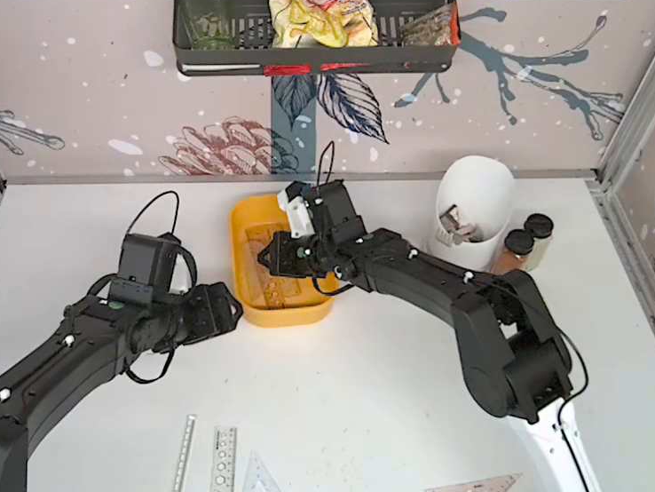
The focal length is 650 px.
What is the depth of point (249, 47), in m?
0.94
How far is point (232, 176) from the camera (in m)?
1.29
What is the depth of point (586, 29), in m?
1.07
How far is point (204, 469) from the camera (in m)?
0.88
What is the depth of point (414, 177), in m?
1.25
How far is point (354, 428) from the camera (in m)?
0.91
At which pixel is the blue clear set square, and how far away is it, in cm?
(256, 473), 87.6 cm
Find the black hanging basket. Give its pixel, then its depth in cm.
(221, 23), 91.7 cm
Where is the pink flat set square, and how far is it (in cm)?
(491, 488), 85.8 cm
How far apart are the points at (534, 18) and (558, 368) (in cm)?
64.6
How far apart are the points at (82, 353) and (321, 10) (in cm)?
55.9
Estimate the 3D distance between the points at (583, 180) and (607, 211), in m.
0.07
